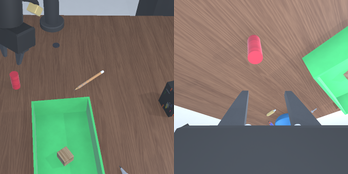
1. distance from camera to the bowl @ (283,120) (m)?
0.491 metres
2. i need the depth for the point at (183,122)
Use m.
1.895 metres
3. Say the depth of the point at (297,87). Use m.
0.328 metres
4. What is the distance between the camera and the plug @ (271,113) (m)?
0.418 metres
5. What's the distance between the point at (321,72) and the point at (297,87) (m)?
0.133 metres
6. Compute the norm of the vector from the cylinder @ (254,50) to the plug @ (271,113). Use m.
0.302 metres
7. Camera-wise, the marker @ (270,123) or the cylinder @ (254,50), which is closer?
the cylinder
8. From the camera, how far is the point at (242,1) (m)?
0.161 metres
